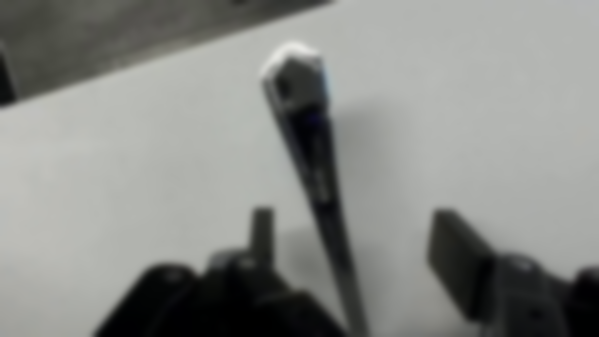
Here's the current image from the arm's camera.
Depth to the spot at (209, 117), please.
188 millimetres.
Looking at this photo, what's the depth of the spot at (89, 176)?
194 millimetres.
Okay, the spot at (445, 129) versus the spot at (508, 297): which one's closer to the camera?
The spot at (508, 297).
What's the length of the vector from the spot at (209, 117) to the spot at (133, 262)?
71 millimetres.
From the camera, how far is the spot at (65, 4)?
1096 millimetres.
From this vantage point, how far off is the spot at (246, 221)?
192 millimetres.
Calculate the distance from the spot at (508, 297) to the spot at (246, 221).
111 millimetres.
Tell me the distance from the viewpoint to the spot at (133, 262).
196 millimetres.
